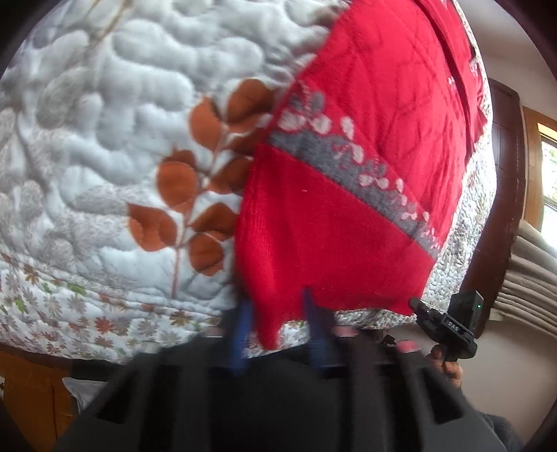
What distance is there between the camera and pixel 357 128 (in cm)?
11.3

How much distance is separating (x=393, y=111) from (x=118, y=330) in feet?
0.78

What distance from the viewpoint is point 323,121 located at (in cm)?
10.1

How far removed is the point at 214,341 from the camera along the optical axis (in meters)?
0.08

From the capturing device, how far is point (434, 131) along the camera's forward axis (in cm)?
15.9

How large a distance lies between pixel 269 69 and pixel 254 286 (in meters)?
0.12

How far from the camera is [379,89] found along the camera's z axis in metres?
0.11

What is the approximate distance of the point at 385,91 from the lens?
10.9cm

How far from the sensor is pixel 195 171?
0.286ft

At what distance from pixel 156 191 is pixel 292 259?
0.295 ft

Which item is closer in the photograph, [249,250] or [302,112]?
[302,112]

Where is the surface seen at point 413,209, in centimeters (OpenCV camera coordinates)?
(14.2, -2.8, 19.1)

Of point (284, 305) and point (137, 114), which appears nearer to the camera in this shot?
point (137, 114)

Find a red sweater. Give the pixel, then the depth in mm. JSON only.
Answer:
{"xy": [348, 167], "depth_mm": 125}

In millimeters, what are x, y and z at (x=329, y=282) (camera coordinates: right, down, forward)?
(43, 38, 172)

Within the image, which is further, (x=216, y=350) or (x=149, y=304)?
(x=149, y=304)

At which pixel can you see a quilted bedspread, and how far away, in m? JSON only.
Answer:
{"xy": [122, 146], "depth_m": 0.064}

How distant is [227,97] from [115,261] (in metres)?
0.09

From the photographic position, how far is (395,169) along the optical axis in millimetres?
149
